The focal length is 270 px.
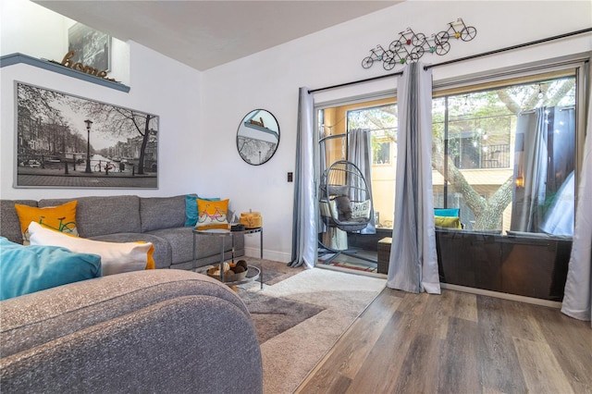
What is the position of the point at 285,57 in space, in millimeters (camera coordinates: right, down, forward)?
(-136, -1779, 3504)

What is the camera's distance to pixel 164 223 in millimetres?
3363

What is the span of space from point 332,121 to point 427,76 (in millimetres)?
1286

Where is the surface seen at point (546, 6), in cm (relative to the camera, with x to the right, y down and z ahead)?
(198, -151, 217)

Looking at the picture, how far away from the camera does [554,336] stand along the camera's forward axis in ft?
5.74

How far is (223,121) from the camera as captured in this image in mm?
4102

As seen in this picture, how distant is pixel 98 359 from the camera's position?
44cm

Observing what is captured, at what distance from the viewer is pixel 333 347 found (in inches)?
64.6

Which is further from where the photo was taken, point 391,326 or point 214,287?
point 391,326

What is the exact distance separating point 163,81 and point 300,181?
7.85 feet

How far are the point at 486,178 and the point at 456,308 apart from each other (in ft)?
3.93

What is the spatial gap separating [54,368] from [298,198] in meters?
2.94

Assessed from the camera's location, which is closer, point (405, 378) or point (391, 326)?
point (405, 378)

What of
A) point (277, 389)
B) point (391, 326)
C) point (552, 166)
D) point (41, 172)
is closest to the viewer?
point (277, 389)

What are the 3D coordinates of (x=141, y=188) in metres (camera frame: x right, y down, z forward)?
(-1.99, -0.11, 3.55)

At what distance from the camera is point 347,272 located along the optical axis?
10.3 ft

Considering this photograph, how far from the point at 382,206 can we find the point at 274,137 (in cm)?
171

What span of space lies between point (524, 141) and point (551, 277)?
1.13 meters

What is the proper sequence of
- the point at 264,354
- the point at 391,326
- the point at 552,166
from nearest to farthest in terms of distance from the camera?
the point at 264,354 < the point at 391,326 < the point at 552,166

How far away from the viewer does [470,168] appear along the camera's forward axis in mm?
2551

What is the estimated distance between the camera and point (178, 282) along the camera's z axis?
0.62 meters

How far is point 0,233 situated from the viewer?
2.20m
